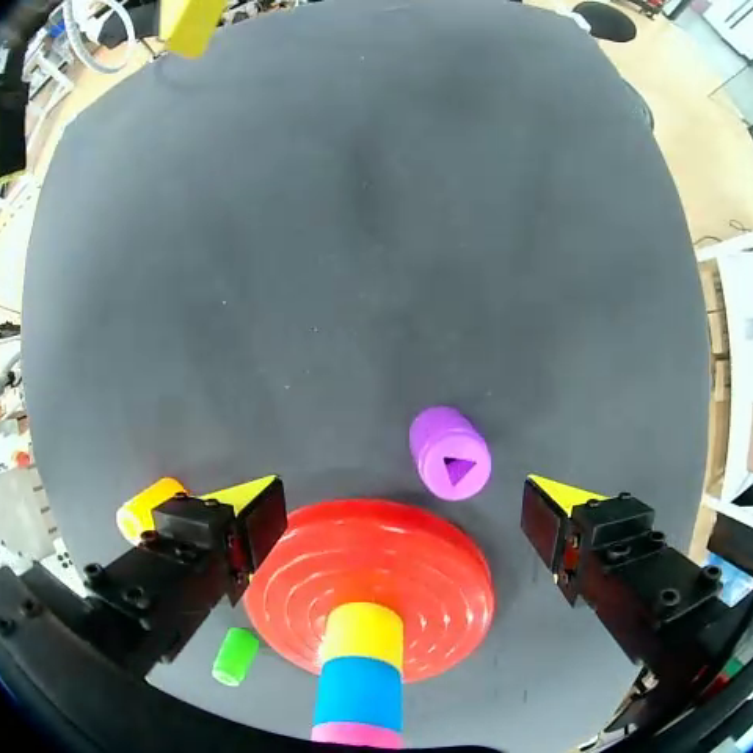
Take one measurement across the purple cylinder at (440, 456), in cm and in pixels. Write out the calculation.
Real size ≈ 2.9 cm
Edges: (418, 468), (481, 436)
Size in pixels = √((481 − 418)² + (468 − 436)²) = 71 px
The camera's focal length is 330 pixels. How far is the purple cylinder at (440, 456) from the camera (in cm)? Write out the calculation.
Distance from the camera = focal length × real size / size in pixels = 330 × 2.9 / 71 = 13.5 cm
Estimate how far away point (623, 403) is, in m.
0.187
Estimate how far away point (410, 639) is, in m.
0.160
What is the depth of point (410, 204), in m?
0.179
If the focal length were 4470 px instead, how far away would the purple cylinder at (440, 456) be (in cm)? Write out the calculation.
Distance from the camera = focal length × real size / size in pixels = 4470 × 2.9 / 71 = 182.6 cm
